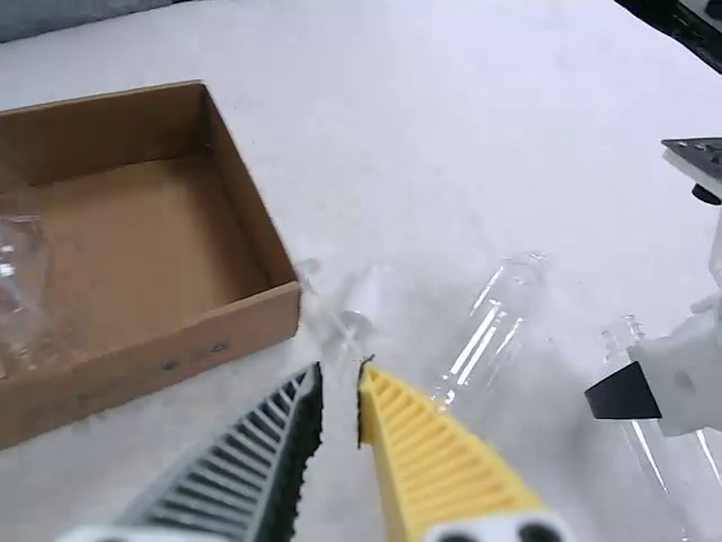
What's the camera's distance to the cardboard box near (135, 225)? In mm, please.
Depth: 299 millimetres.

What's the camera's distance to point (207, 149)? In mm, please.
Depth: 338 millimetres.

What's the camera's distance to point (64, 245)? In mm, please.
Depth: 285 millimetres.

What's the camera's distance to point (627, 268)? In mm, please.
Depth: 344 millimetres.

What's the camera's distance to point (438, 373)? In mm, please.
Depth: 277 millimetres.

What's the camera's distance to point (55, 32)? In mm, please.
Depth: 388 millimetres.

